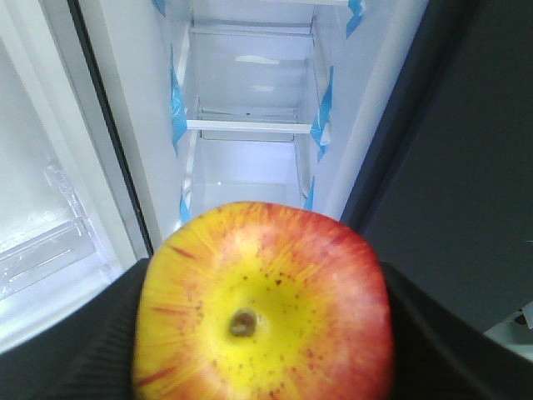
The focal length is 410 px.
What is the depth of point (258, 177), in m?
1.30
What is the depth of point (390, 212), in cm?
66.2
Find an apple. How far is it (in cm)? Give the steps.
Position in the image: (263, 304)
Edge pixels: (141, 300), (387, 300)
Span in pixels = 387 - 141 = 246 px
Real span ≈ 5.1 cm
Depth = focal length · real span / span in pixels = 410 · 5.1 / 246 = 8.5 cm
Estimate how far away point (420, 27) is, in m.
0.48
